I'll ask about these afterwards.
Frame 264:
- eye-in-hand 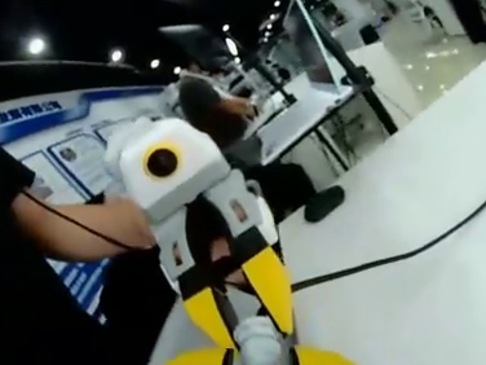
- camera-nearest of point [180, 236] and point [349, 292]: point [180, 236]
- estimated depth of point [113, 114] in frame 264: 2870 mm
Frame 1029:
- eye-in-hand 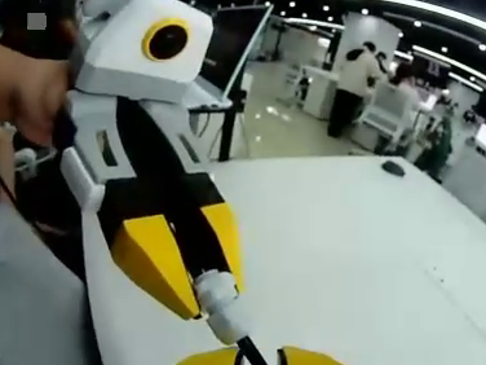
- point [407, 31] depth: 4558 mm
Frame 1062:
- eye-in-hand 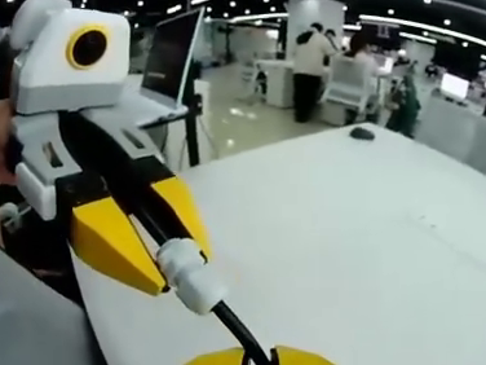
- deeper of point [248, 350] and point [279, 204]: point [279, 204]
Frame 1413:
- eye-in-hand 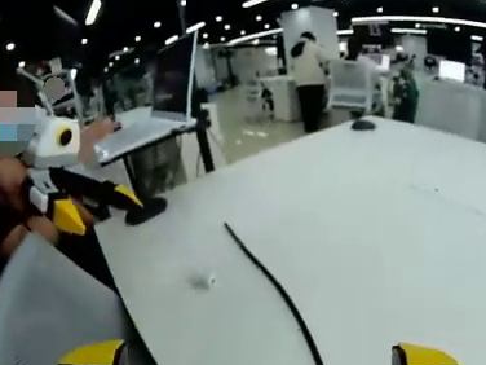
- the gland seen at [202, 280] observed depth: 366 mm
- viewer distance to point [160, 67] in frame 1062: 674 mm
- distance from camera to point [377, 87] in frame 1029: 2479 mm
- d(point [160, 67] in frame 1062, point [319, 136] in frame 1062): 562 mm
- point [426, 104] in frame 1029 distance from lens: 2786 mm
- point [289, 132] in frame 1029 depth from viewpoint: 3364 mm
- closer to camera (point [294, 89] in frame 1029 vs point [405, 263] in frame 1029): point [405, 263] in frame 1029
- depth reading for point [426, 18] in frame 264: 2949 mm
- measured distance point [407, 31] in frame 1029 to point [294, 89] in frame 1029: 3241 mm
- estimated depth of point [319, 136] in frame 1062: 916 mm
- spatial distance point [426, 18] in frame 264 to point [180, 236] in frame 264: 4744 mm
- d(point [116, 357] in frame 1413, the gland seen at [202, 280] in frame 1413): 295 mm
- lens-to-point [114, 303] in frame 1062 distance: 317 mm
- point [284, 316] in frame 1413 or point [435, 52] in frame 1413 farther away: point [435, 52] in frame 1413
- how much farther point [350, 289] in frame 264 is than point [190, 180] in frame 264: 138 mm
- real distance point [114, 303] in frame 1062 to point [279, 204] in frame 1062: 349 mm
